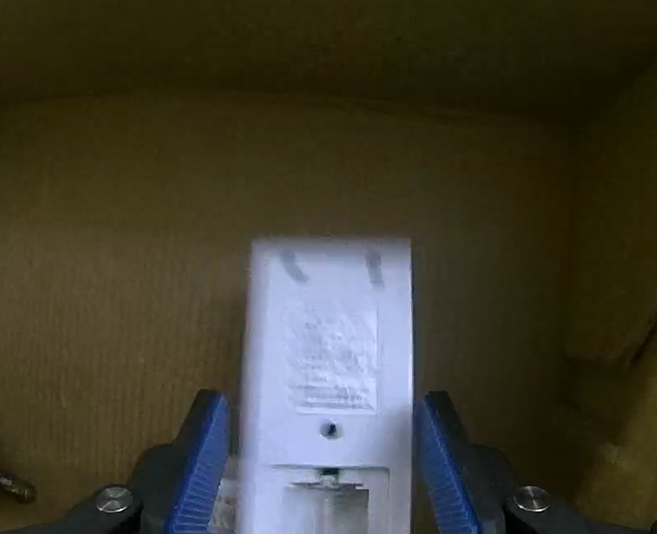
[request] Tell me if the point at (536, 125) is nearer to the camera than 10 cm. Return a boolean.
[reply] false
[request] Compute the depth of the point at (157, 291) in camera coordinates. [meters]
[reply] Estimated at 0.179 m.
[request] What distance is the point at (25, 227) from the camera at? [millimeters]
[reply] Approximately 189 mm.
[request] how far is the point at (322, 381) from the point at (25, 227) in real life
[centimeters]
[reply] Straight line: 14.6 cm.
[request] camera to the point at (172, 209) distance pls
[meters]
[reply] Looks like 0.180 m.
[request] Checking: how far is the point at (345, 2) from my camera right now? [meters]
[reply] Depth: 0.105 m.
